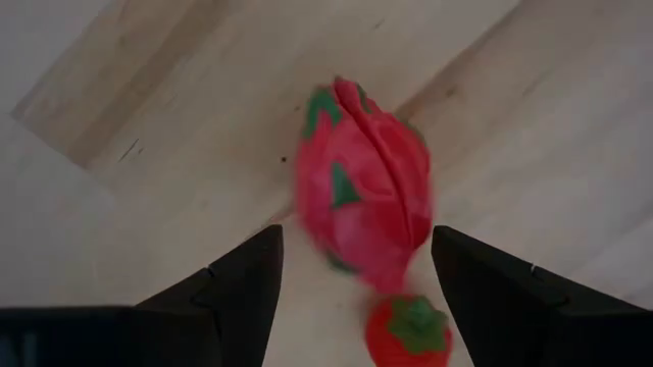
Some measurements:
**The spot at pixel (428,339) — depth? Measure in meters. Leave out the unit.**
0.142

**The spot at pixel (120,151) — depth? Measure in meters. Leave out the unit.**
0.125

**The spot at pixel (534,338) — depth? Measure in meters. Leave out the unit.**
0.063

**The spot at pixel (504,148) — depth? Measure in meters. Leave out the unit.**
0.148

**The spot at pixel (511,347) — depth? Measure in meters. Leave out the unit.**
0.069

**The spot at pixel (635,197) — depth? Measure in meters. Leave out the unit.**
0.170

